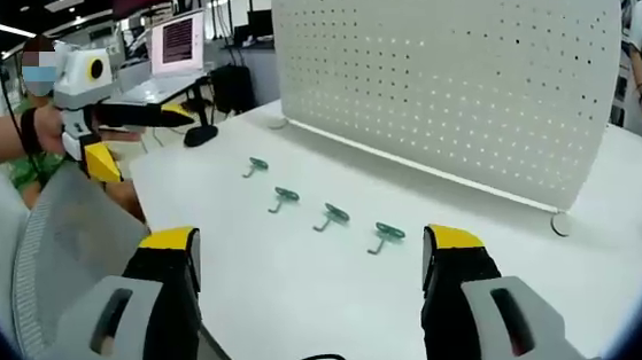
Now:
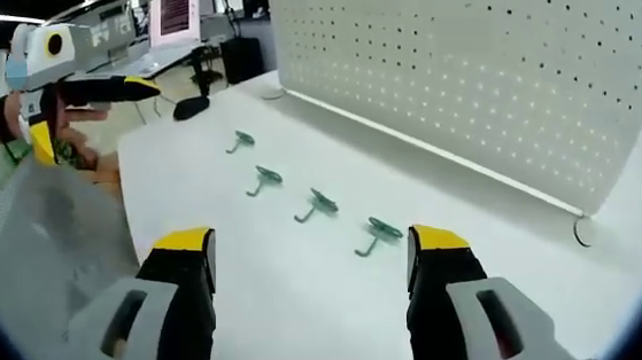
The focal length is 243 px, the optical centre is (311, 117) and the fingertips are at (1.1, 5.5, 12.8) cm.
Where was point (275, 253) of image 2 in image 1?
[300, 258]
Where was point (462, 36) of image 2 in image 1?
[445, 73]
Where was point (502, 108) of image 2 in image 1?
[479, 130]
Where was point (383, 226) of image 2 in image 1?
[388, 229]
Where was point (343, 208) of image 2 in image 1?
[353, 217]
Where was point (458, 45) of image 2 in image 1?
[442, 80]
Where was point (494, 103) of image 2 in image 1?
[472, 126]
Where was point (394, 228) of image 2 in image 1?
[397, 229]
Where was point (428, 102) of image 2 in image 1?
[418, 129]
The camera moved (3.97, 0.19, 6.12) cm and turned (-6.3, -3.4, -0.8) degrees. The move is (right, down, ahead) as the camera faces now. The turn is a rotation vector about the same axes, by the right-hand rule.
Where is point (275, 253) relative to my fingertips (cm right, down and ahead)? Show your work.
Match in image 1: (300, 258)
Lens distortion: too large to triangulate
Estimated depth ≈ 22.8 cm
Right of the camera ≈ -3.9 cm
Down from the camera ≈ 14.6 cm
From the fingertips = (right, down, depth) − fingertips = (-3.9, 14.6, 22.8) − (1.1, 5.5, 12.8) = (-5.0, 9.1, 10.0) cm
Would the fingertips close on that exact spot? no
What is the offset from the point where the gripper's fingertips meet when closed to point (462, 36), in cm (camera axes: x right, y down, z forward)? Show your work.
Match in image 1: (445, 73)
Lens distortion: too large to triangulate
Estimated depth ≈ 24.9 cm
Right of the camera ≈ 18.8 cm
Down from the camera ≈ -10.2 cm
From the fingertips = (right, down, depth) − fingertips = (18.8, -10.2, 24.9) − (1.1, 5.5, 12.8) = (17.7, -15.7, 12.1) cm
Would the fingertips close on that exact spot? no
